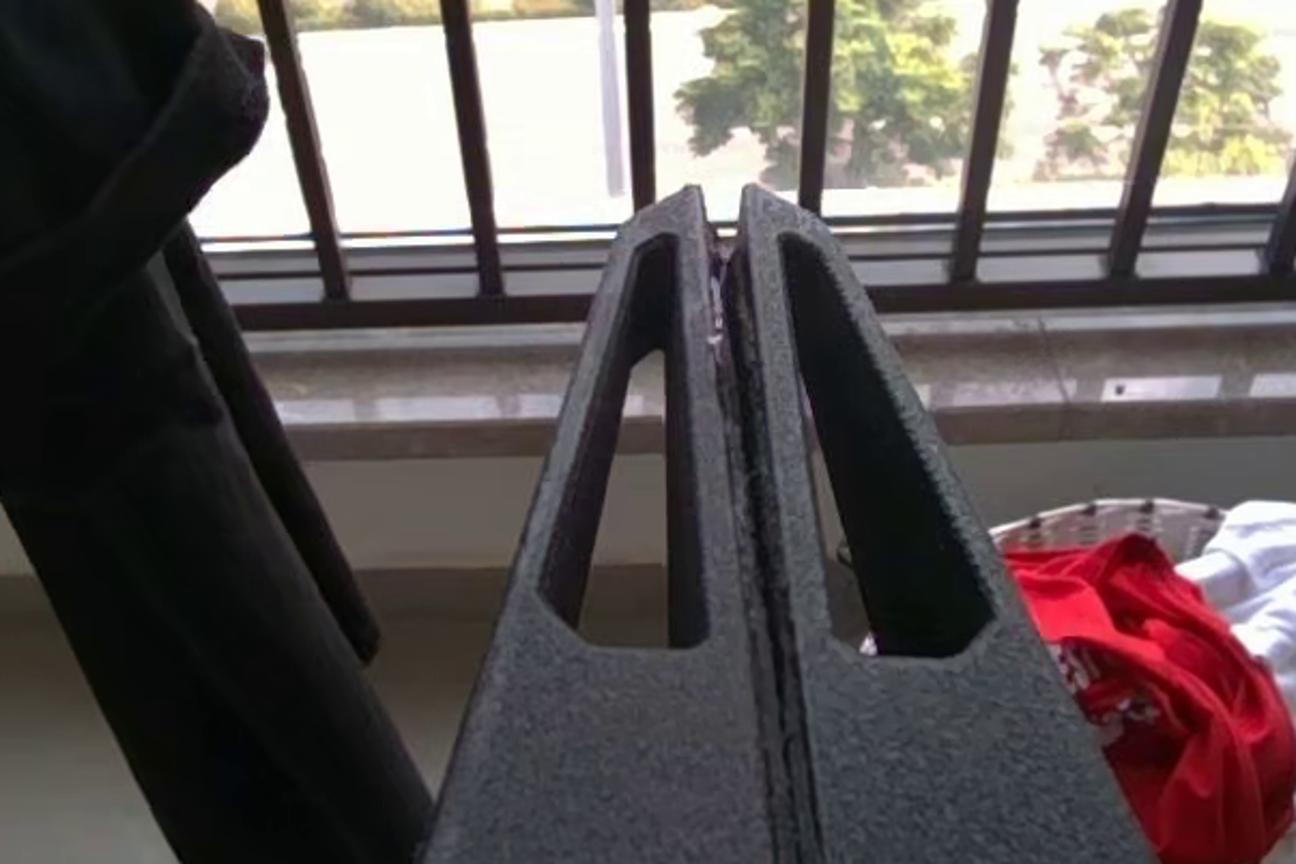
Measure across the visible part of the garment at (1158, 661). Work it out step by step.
Real span ≈ 20.3 cm
Edges: (1097, 544), (1261, 856)
Apparent span = √((1261 − 1097)² + (856 − 544)²) = 352 px
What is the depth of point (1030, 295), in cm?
110.9
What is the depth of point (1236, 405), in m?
1.07
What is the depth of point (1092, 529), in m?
0.92
